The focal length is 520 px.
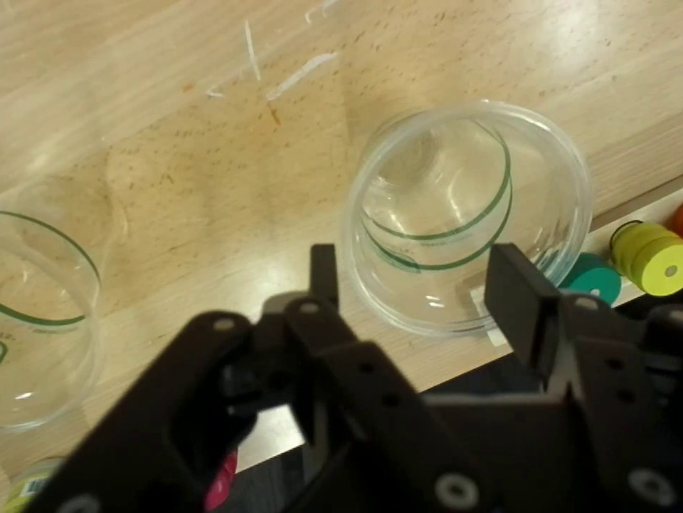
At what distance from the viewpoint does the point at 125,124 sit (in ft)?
0.872

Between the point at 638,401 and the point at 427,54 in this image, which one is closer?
the point at 638,401

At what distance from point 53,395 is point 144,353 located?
0.107 m

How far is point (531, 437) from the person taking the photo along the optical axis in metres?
0.086

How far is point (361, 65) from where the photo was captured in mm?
270

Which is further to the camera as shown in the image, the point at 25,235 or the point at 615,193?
the point at 615,193

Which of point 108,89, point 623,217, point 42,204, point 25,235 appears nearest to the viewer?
point 25,235

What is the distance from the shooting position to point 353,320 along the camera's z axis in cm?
34.5

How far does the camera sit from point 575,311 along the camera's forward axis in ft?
0.393

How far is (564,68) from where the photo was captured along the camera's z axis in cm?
28.7

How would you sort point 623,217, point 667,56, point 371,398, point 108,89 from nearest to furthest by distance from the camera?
point 371,398 → point 108,89 → point 667,56 → point 623,217

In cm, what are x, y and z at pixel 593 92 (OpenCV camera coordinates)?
(14.1, -9.2, 29.5)

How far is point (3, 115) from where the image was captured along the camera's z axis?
0.256 m

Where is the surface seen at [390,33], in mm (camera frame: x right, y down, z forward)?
(25, -112, 265)

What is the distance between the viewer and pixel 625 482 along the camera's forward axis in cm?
6.8

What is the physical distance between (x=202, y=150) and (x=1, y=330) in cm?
13.1

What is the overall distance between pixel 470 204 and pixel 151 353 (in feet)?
0.726

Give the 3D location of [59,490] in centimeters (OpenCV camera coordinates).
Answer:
(-3.9, 3.2, 7.2)

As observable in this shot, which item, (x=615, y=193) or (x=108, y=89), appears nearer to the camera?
(x=108, y=89)

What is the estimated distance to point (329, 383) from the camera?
9.1 centimetres

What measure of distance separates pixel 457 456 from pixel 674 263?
296 mm

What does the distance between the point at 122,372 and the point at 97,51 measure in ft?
0.647

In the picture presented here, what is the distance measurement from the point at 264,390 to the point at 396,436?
45mm
